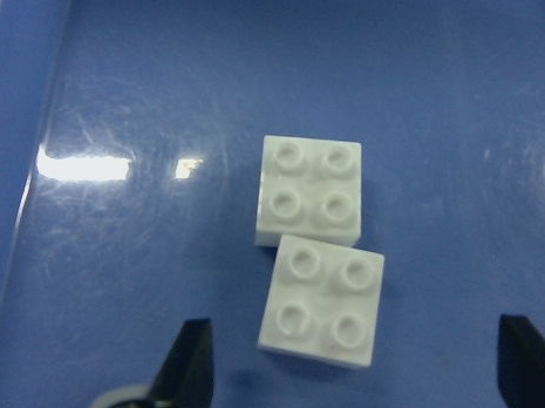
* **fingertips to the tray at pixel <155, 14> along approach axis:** 3in.
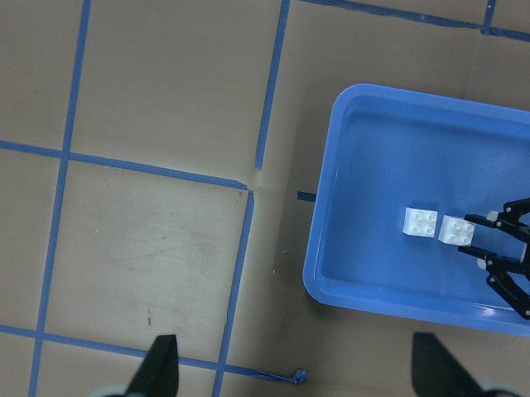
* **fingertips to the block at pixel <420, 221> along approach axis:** 12in.
